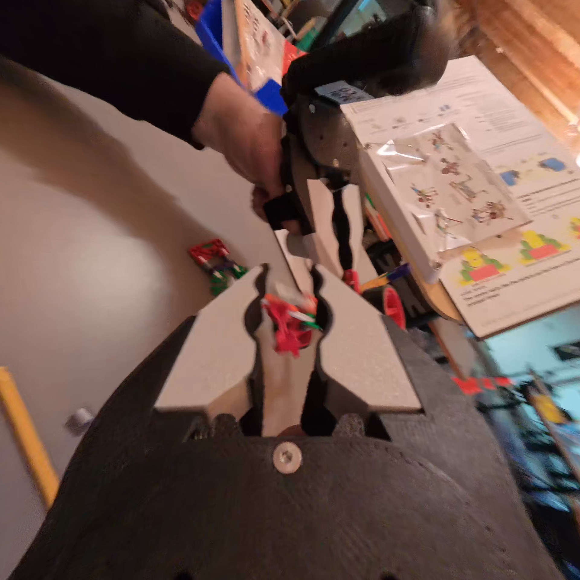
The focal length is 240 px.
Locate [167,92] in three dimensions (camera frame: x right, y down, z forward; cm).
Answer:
(-10.5, -16.9, 20.8)

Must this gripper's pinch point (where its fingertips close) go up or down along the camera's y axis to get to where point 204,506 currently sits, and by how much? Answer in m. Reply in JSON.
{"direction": "down", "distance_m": 0.053}

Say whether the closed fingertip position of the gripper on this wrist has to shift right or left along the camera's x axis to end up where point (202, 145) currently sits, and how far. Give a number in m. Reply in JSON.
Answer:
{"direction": "left", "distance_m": 0.091}

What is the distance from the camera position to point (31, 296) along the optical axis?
16.4 centimetres

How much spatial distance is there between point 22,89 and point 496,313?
1.741ft

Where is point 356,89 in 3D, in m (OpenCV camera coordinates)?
(0.046, -0.138, 0.167)

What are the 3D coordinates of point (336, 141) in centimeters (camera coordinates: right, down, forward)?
(3.8, -12.3, 20.2)

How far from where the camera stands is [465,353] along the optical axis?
68.48 inches

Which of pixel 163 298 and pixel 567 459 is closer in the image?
pixel 163 298

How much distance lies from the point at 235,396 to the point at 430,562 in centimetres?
4.9

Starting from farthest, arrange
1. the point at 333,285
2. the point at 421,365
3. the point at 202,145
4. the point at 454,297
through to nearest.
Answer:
the point at 454,297, the point at 202,145, the point at 333,285, the point at 421,365

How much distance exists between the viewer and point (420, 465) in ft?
0.159

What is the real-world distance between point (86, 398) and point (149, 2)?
1.011 ft

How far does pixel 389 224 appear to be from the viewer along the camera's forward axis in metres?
0.326

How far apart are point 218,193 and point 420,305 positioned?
1352 millimetres

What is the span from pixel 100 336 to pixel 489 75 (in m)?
0.676

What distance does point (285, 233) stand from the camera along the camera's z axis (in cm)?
42.9

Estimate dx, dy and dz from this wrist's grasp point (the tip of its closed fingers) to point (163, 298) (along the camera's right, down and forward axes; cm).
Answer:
(-11.8, 2.3, 7.4)

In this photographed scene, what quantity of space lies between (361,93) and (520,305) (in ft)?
0.944

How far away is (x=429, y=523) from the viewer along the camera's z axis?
1.63 inches

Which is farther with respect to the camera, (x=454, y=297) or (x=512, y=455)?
(x=512, y=455)

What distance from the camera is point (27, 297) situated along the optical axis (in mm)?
163

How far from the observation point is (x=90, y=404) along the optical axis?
0.160 metres

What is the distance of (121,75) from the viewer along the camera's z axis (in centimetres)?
19.9

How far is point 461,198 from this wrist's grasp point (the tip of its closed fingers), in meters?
0.308

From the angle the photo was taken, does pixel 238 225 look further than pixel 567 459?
No

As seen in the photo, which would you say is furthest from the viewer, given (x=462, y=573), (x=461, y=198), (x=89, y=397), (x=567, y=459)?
(x=567, y=459)
